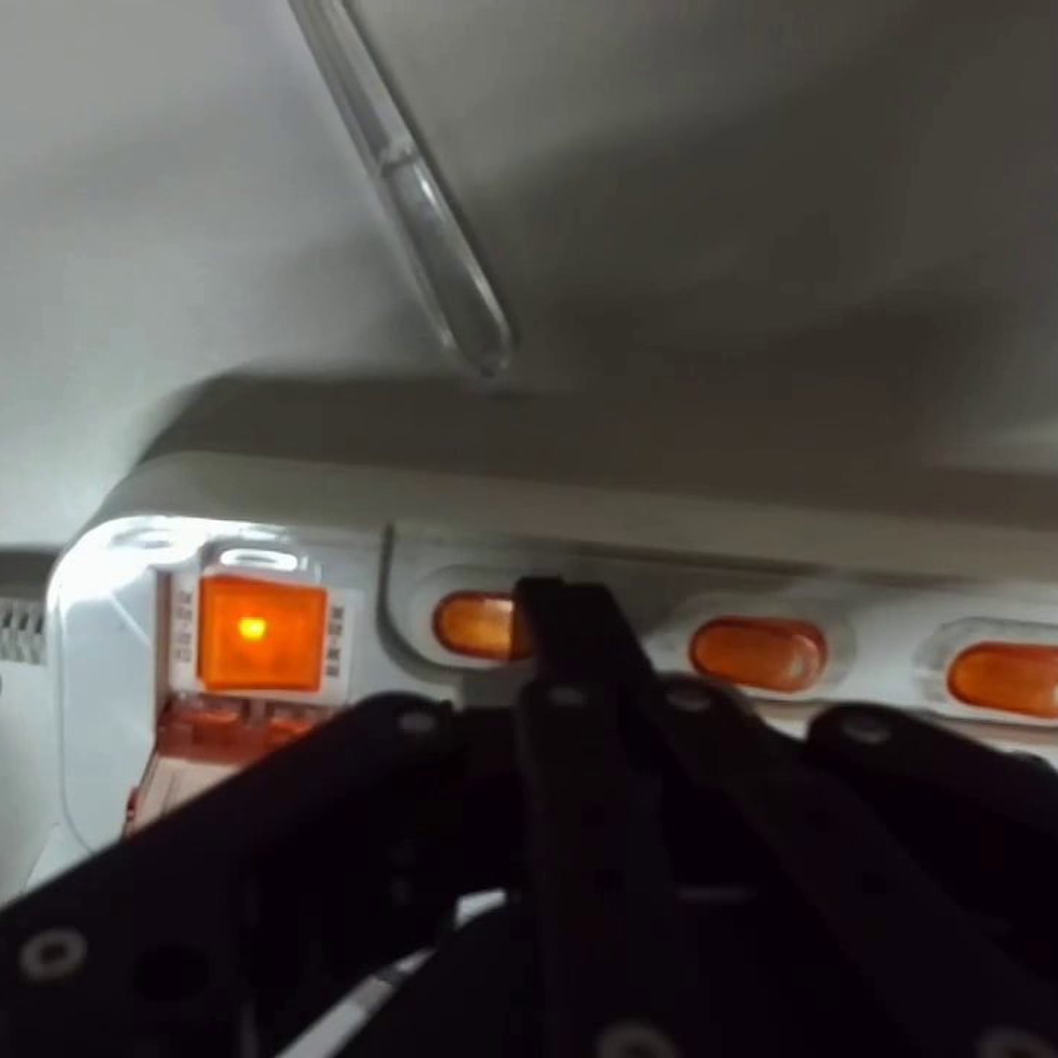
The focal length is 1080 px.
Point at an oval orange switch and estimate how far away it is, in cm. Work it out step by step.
Position in the image: (757, 651)
Edges: (689, 650), (826, 657)
Size in pixels = √((826 − 689)² + (657 − 650)²) = 137 px
Physical size ≈ 2.2 cm
Depth = focal length × physical size / size in pixels = 1080 × 2.2 / 137 = 17.3 cm
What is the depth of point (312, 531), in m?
0.173
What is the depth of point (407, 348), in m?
0.197
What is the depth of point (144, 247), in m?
0.193
